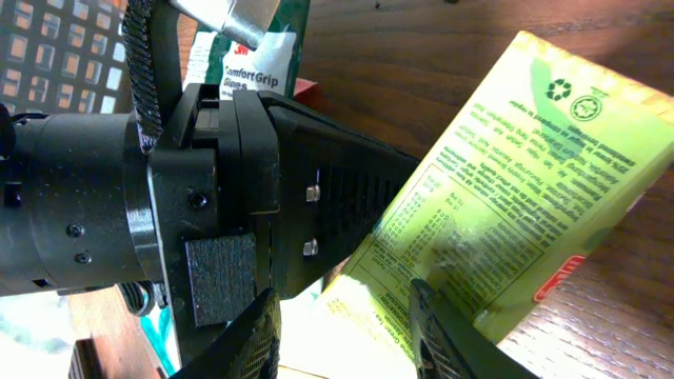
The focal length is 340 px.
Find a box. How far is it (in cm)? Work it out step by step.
Location: (516, 170)
Opposite edges: (435, 144), (584, 257)
Apparent size = √((584 − 435)² + (257 − 144)²) = 187 px
Real size ≈ 4.7 cm
Depth = focal length × real size / apparent size = 340 × 4.7 / 187 = 8.5 cm
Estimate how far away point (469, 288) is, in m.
0.092
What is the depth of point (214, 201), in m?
0.075
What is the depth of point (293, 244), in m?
0.112
